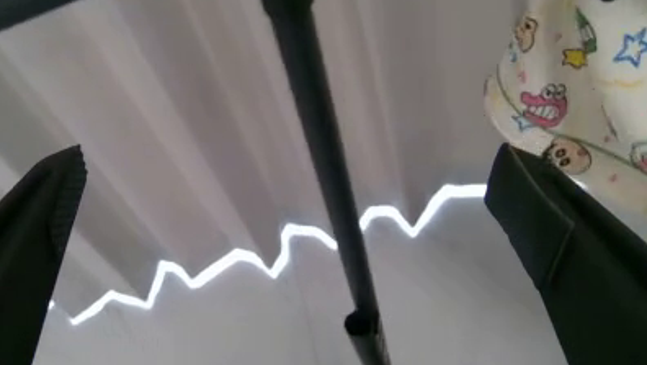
**How far from the camera would you say pixel <258, 254> is, in millimetres?**
1269 millimetres.

**How far from the camera would you say pixel <131, 213> is, in millimetres?**
1121 millimetres.

**How far from the camera would you say pixel <123, 105> is, in millimetres?**
897 millimetres.

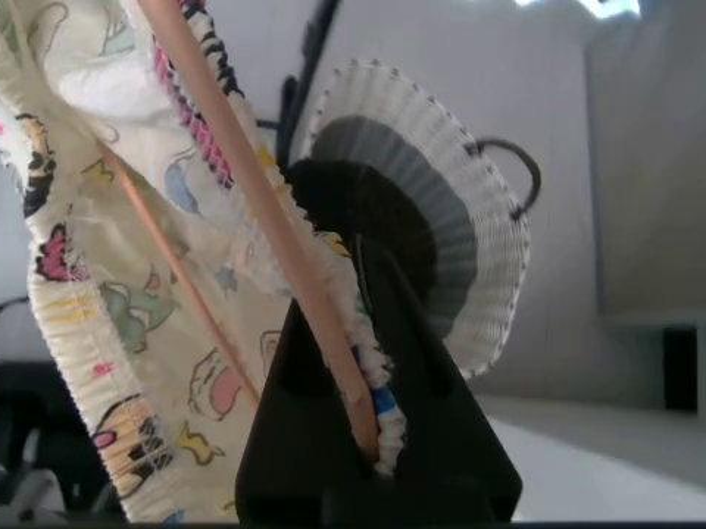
**How far from the camera would you say pixel <624, 243> is, in millimetres?**
1195 millimetres.

**How far from the camera would you say pixel <406, 27> is, in millimetres?**
1216 millimetres.

**How far from the camera would you say pixel <469, 271> is, in millimetres?**
876 millimetres.

